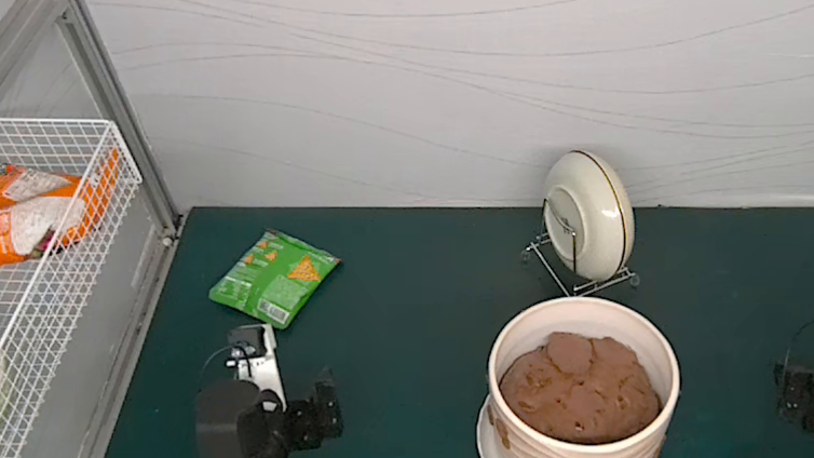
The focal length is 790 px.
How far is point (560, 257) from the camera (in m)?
1.117
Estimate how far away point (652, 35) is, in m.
1.020
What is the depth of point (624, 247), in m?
1.013
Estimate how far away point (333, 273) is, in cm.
114.6
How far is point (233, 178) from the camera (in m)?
1.213
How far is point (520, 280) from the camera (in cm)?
116.3
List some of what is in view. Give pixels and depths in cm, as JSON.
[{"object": "white ceramic pot with mud", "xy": [580, 406], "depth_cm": 89.0}, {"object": "green snack packet", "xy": [275, 279], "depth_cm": 111.5}, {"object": "cream plate on rack", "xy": [588, 221], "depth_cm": 101.2}]
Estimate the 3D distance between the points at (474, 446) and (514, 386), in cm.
10.7
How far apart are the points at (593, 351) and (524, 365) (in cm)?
8.3
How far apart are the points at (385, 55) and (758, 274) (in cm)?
62.0
